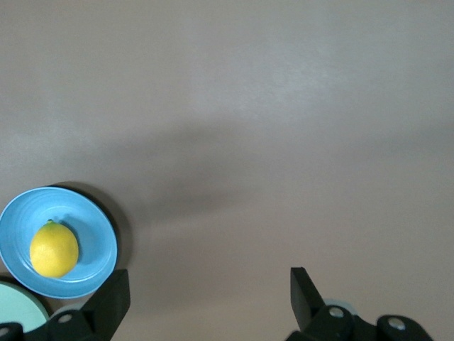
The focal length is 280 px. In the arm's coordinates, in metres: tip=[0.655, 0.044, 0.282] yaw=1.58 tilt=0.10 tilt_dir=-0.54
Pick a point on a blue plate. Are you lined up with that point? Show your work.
Blue plate: pixel (38, 205)
Where the gripper would land: (228, 174)
Offset right in the image ~ -0.314 m
Offset up in the image ~ -0.047 m
Image right, in the arm's axes = (cos(yaw), sin(yaw)) = (cos(1.58), sin(1.58)) = (-0.009, 1.000)
Image up, in the arm's axes = (-sin(yaw), cos(yaw)) = (-1.000, -0.009)
Move = offset right * image right + offset up * image up = -0.314 * (-0.009, 1.000) + (-0.047) * (-1.000, -0.009) = (0.050, -0.314) m
Target = tip + move = (0.655, 0.044) + (0.050, -0.314) = (0.705, -0.270) m
Length of the move = sqrt(0.050**2 + (-0.314)**2) = 0.318 m
Lined up (within 0.02 m)? 0.318 >= 0.02, so no
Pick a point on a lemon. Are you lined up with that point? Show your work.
Lemon: pixel (54, 248)
Where the gripper would land: (228, 174)
Offset right in the image ~ -0.264 m
Offset up in the image ~ -0.100 m
Image right, in the arm's axes = (cos(yaw), sin(yaw)) = (cos(1.58), sin(1.58)) = (-0.009, 1.000)
Image up, in the arm's axes = (-sin(yaw), cos(yaw)) = (-1.000, -0.009)
Move = offset right * image right + offset up * image up = -0.264 * (-0.009, 1.000) + (-0.100) * (-1.000, -0.009) = (0.102, -0.263) m
Target = tip + move = (0.655, 0.044) + (0.102, -0.263) = (0.757, -0.219) m
Length of the move = sqrt(0.102**2 + (-0.263)**2) = 0.282 m
Lined up (within 0.02 m)? 0.282 >= 0.02, so no
